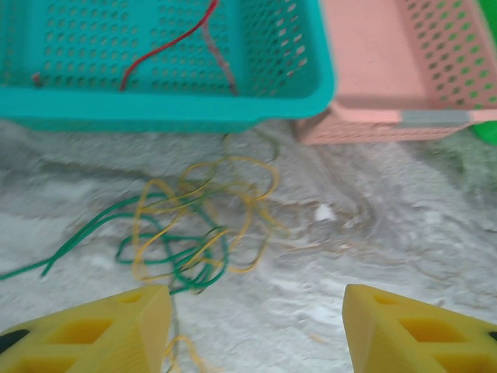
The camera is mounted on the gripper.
Query: Can you tell me which way the gripper should slide sideways to line up with the teal basket near x=80, y=43?
Result: left
Query: Looking at this shot, is the pink basket near x=416, y=64 on the right side of the fingertips? Reply YES or NO.
Result: YES
Query: Gripper should back off from the teal basket near x=80, y=43. Down or up in the image?
Result: down
Query: up or down in the image to move the gripper away from the pink basket near x=416, y=64?
Result: down
